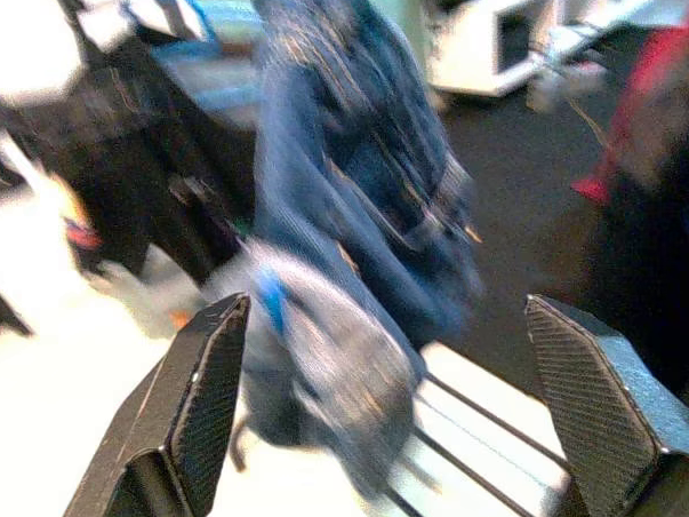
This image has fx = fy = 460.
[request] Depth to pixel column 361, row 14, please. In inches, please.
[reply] 10 inches
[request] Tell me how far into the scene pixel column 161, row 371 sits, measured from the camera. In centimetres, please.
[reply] 8 centimetres
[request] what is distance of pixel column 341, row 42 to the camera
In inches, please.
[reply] 10 inches
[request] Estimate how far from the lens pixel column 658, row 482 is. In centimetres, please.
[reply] 7 centimetres
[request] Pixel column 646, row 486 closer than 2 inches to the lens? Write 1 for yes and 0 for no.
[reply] 0
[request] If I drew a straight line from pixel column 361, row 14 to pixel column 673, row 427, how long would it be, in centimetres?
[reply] 25 centimetres
